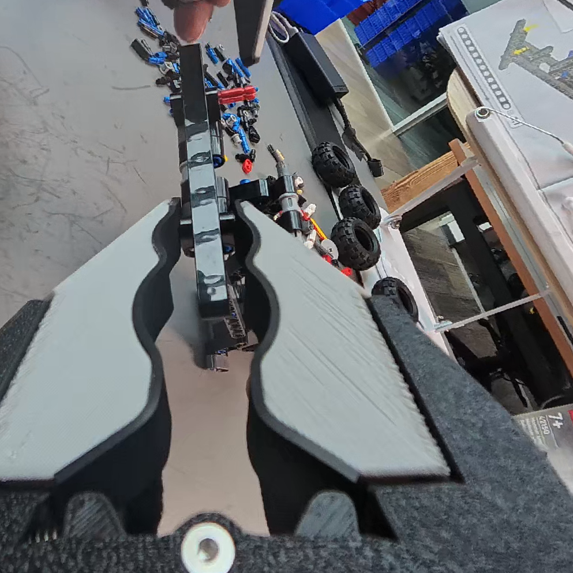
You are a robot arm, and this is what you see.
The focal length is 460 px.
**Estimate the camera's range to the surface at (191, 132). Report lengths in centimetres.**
Its depth is about 14.1 cm.

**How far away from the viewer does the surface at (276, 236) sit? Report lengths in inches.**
It's roughly 4.6 in from the lens.

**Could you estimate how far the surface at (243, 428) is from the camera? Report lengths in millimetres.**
The camera is 276 mm from the surface at (243, 428).

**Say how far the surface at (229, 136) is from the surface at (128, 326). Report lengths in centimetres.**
Straight line: 35.5 cm.

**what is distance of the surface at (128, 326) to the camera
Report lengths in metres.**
Somewhere near 0.084 m.

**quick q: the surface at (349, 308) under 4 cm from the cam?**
No

